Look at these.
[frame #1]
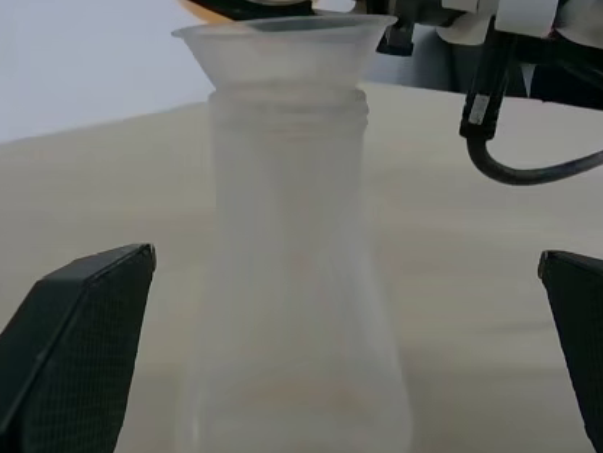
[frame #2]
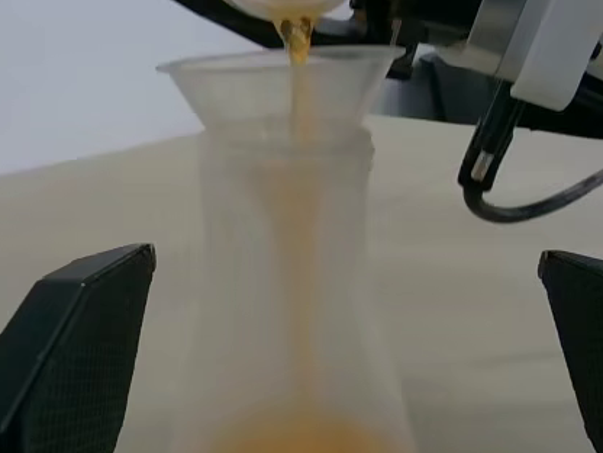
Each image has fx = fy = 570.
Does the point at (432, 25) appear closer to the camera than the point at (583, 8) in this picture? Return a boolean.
False
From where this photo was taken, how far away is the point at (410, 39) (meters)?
0.181
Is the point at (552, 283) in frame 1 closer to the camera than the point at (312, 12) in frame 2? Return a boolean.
True
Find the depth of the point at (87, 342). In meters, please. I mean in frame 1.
0.072
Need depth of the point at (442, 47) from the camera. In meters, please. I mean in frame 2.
0.178
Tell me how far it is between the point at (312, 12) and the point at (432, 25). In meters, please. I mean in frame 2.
0.036
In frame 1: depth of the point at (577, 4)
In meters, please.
0.178
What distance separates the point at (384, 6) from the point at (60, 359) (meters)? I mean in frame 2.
0.152
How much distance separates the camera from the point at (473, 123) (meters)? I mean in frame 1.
0.192
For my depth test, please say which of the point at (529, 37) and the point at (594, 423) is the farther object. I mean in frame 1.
point at (529, 37)
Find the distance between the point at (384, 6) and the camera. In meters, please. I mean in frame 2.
0.179
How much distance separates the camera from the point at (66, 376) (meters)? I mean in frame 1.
0.066
